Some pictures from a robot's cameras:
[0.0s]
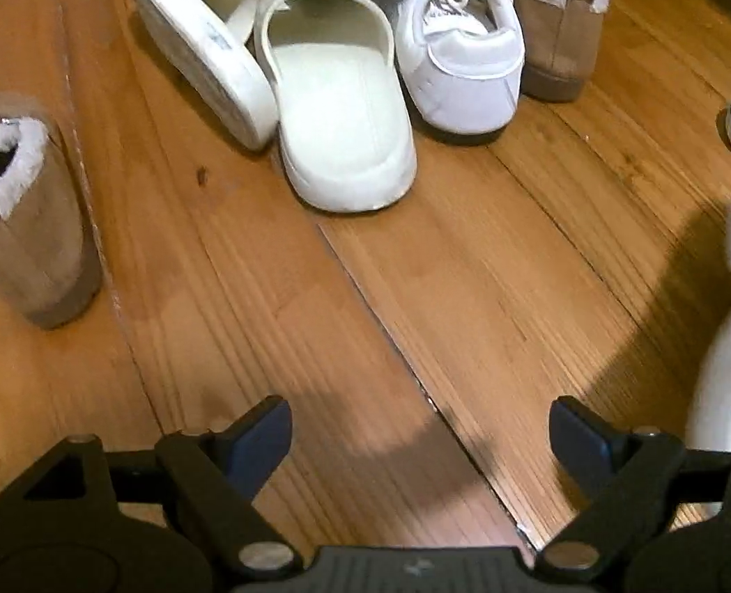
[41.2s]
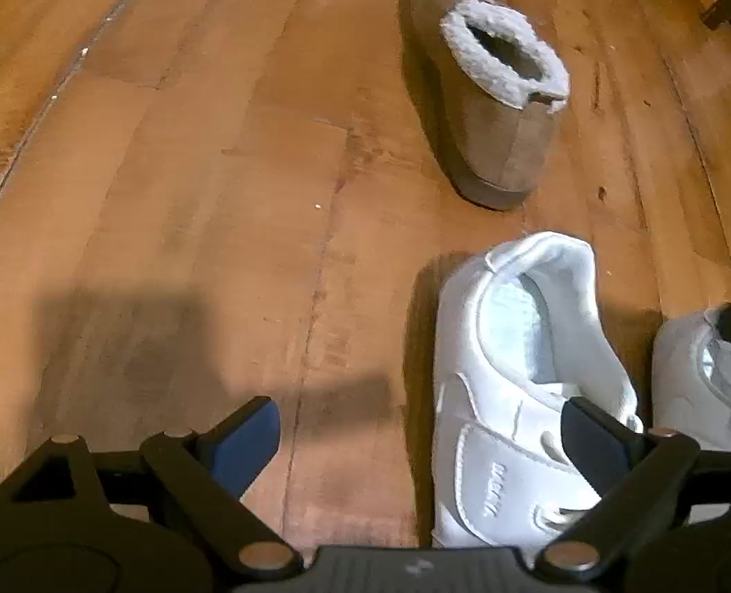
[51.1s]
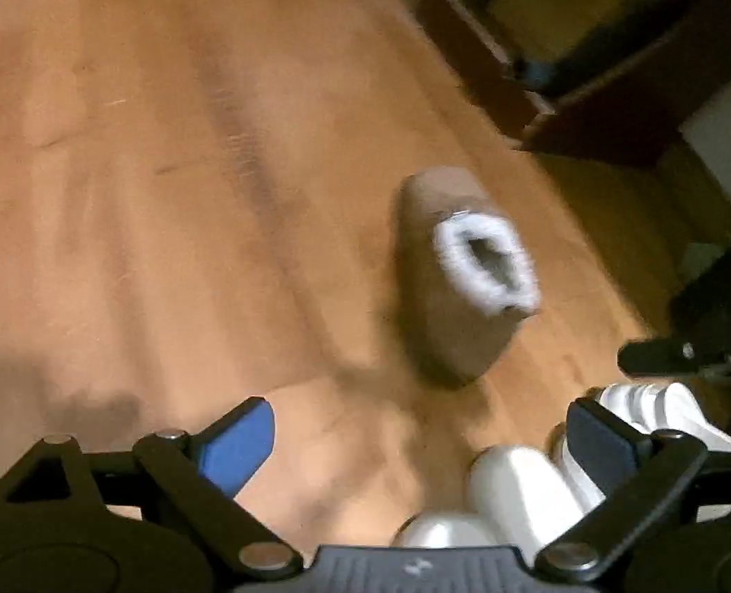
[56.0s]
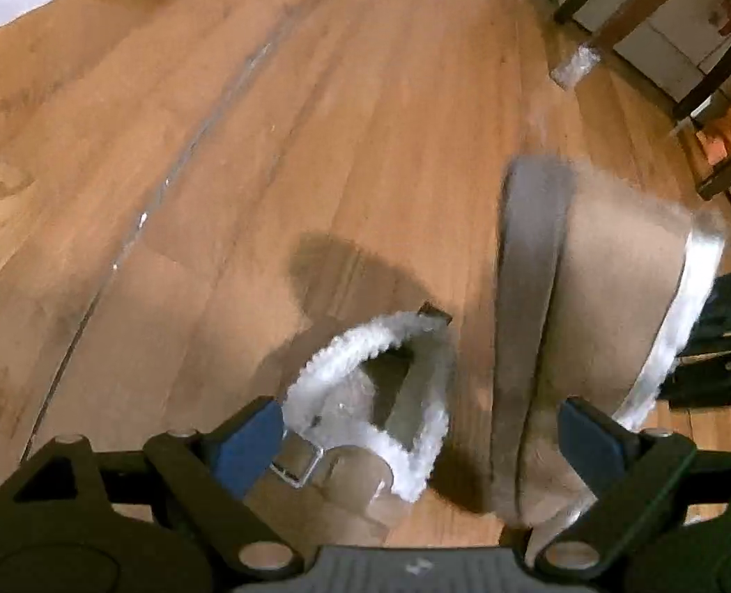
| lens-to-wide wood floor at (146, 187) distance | 36.7 cm |
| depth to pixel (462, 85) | 64.7 cm |
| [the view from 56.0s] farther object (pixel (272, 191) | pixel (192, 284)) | pixel (272, 191) |
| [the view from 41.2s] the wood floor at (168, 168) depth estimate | 28.7 cm |
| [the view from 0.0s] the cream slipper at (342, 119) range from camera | 32.5 cm |
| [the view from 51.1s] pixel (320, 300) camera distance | 41.1 cm |
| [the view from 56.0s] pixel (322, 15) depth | 58.7 cm |
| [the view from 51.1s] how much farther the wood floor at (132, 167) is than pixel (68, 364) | 10.0 cm |
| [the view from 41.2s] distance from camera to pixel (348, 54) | 37.2 cm |
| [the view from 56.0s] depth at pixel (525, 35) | 87.0 cm |
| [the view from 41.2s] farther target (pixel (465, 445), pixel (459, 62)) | pixel (459, 62) |
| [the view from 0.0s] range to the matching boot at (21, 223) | 23.8 cm |
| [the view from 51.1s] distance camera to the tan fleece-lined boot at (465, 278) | 38.4 cm |
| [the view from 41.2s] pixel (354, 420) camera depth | 26.4 cm |
